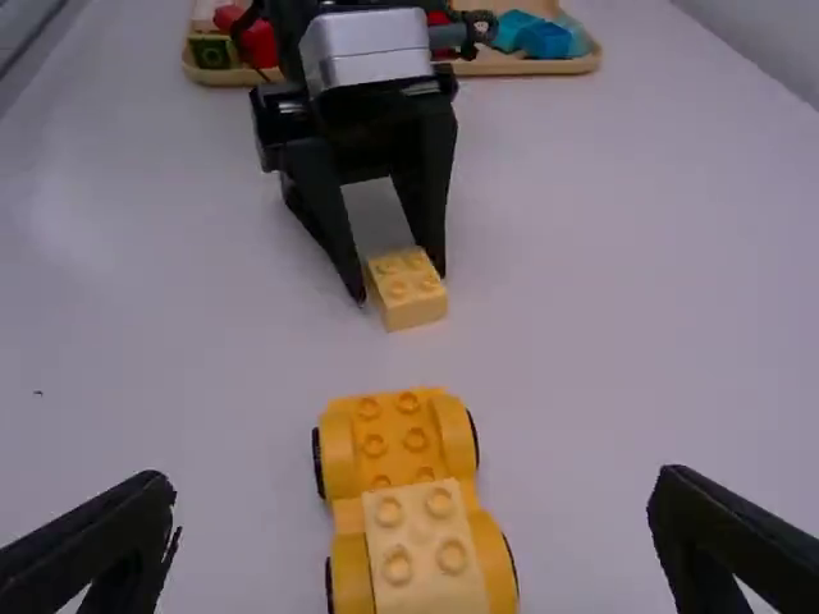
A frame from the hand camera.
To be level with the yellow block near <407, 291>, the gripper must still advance 6.2 in.
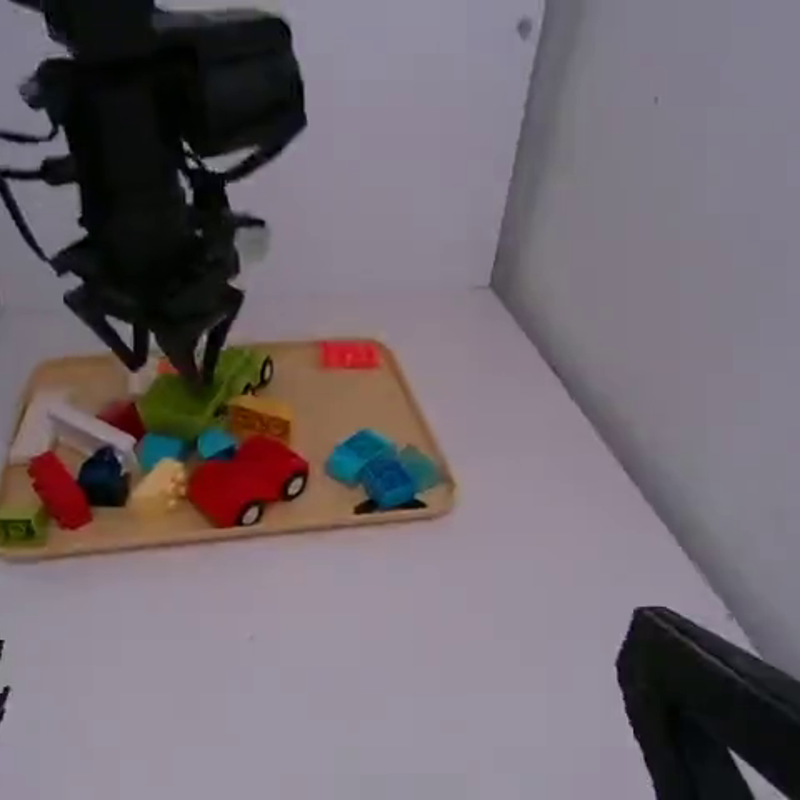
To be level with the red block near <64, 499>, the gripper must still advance 13.6 in.
